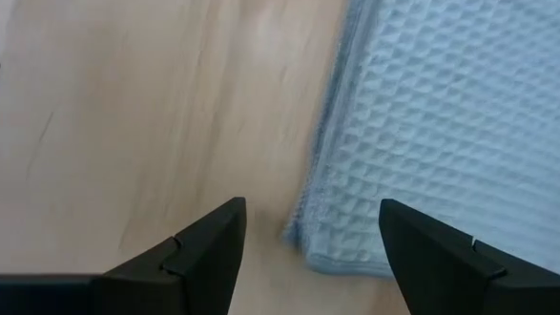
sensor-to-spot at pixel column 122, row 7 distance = 107 mm.
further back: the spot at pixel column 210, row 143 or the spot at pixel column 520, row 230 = The spot at pixel column 520, row 230.
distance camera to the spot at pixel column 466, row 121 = 134 mm.
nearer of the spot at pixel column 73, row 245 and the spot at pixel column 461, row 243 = The spot at pixel column 461, row 243.
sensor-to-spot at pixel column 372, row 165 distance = 124 mm.
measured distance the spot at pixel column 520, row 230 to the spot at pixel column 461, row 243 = 104 mm.
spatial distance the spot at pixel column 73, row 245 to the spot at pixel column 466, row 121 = 161 mm.
